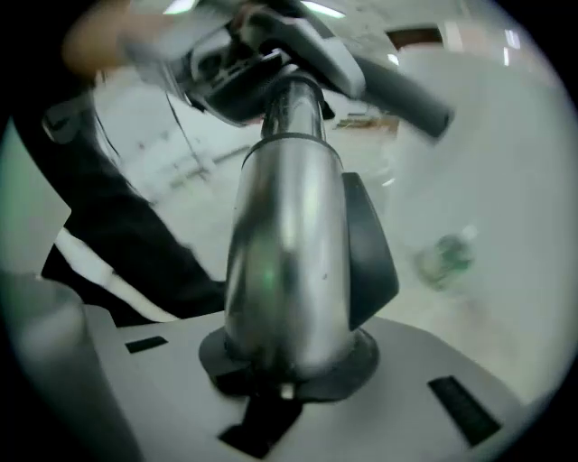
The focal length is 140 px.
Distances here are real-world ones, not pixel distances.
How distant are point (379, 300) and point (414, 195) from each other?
0.415m

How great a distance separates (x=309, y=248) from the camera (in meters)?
0.070

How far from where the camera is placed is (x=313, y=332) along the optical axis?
0.216 ft

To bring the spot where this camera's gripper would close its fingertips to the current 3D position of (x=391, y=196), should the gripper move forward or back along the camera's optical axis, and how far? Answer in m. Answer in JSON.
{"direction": "forward", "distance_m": 0.293}

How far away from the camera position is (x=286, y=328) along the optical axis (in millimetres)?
67

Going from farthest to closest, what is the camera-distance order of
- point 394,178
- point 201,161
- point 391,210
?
point 201,161, point 391,210, point 394,178

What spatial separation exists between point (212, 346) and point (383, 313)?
394mm

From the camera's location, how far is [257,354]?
0.068 m

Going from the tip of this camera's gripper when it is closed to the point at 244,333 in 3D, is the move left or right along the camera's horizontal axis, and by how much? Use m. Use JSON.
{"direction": "left", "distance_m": 0.022}

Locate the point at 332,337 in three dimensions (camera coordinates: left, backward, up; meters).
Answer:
(-0.024, -0.067, -0.062)

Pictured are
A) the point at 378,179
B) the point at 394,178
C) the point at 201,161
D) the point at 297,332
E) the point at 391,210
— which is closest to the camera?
the point at 297,332

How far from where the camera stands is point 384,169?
87.1cm

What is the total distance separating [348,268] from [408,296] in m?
0.403

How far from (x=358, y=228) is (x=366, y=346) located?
0.267 ft

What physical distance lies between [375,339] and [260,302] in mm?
83

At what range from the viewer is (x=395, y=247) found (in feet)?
1.368

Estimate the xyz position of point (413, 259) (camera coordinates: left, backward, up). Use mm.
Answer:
(-404, -364, -91)

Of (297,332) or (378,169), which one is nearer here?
(297,332)

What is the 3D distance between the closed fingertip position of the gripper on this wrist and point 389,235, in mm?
515

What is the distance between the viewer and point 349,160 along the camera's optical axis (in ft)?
3.620

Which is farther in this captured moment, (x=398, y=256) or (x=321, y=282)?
(x=398, y=256)

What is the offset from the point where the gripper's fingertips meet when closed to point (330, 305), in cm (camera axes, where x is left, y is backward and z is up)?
(-2.8, 3.8, 1.3)

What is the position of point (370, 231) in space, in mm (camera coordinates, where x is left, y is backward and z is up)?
(-47, -75, 1)

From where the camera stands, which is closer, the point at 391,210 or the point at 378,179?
the point at 391,210

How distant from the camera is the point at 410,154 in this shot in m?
0.267

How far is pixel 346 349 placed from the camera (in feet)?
0.226

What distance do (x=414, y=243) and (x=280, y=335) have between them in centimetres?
52.8
